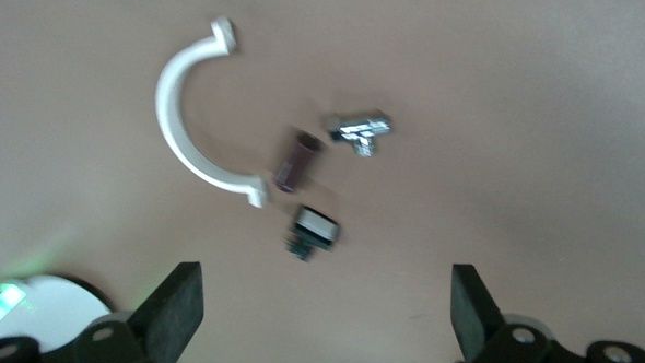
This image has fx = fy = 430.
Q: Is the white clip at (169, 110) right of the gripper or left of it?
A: left
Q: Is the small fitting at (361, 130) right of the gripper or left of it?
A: right
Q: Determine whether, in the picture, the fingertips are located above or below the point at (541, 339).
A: above
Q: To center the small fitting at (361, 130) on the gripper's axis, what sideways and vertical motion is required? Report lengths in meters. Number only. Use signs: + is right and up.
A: 0.018, 0.036
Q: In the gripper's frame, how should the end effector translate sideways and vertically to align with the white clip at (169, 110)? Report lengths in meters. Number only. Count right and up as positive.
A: -0.181, 0.055
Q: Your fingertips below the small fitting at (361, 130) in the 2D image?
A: yes
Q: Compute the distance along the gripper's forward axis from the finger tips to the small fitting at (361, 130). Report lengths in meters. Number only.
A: 0.260
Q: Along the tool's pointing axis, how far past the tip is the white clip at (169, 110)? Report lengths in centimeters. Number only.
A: 28.1
